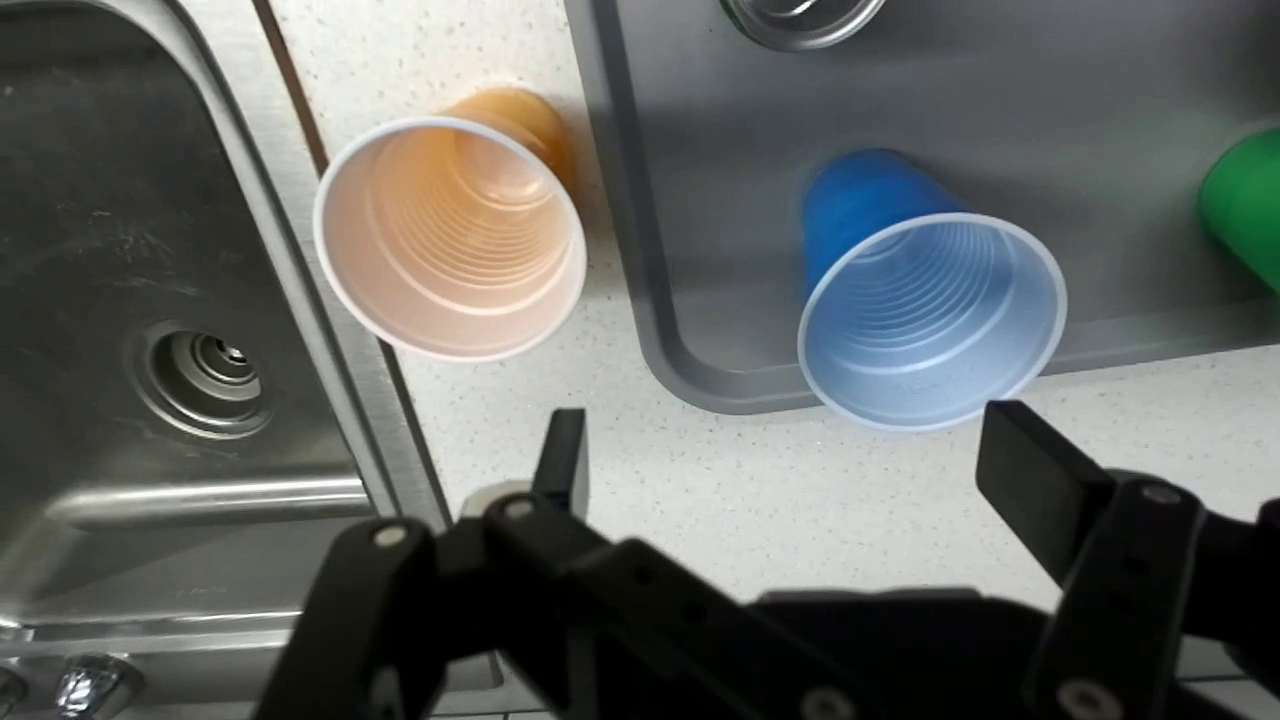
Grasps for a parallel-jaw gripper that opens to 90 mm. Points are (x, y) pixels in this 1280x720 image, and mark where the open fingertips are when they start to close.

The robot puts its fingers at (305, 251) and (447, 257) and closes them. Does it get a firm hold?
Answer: Yes

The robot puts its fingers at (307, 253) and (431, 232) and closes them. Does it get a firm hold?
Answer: Yes

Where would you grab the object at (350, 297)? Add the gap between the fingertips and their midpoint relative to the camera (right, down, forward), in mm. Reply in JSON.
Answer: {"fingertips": [[517, 195], [641, 184]], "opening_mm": 46, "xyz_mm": [-25, -59, 267]}

